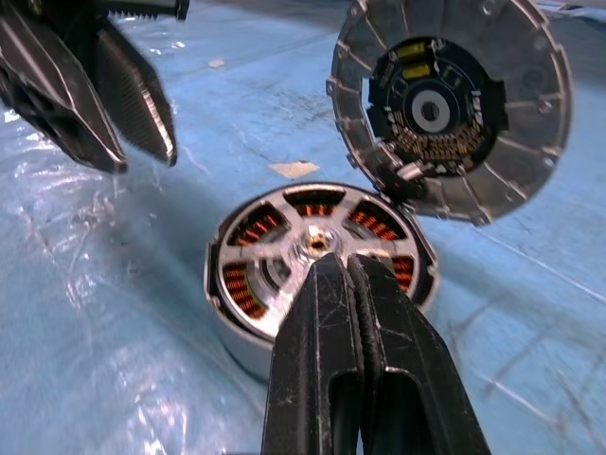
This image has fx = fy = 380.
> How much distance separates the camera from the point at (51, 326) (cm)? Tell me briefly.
Relative to the camera, the point at (51, 326) sits at a depth of 17.5 cm.
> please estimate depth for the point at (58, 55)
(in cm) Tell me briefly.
From where the picture was taken, the point at (58, 55) is about 10.9 cm away.
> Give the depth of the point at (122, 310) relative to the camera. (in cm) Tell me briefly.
The camera sees the point at (122, 310) at a depth of 17.8 cm.
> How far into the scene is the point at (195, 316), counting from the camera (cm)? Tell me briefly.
Seen from the camera, the point at (195, 316) lies at a depth of 17.3 cm.
